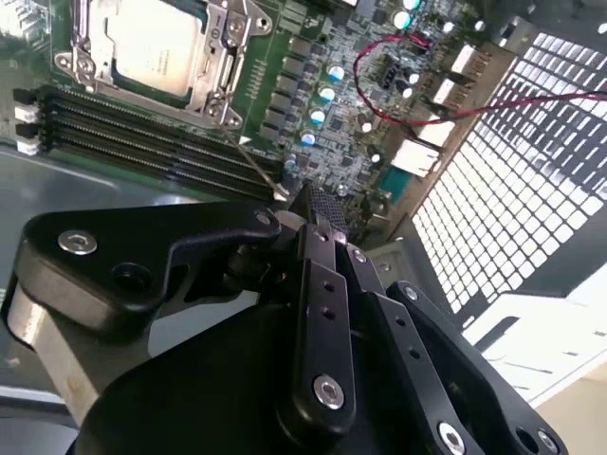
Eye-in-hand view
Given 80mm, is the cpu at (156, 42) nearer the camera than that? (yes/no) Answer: no
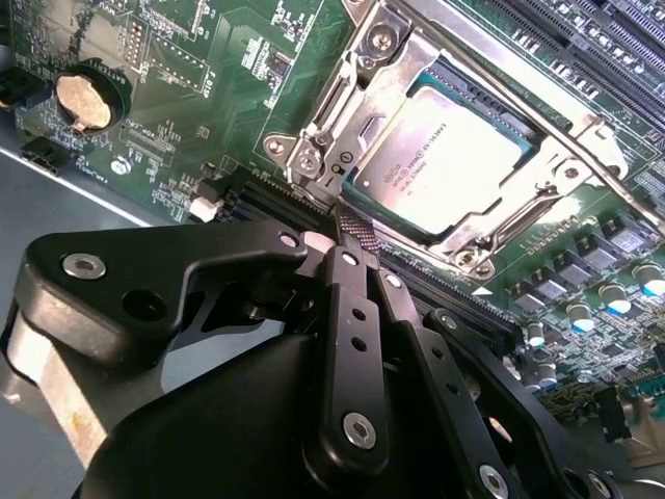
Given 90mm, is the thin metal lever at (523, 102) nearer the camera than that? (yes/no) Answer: no
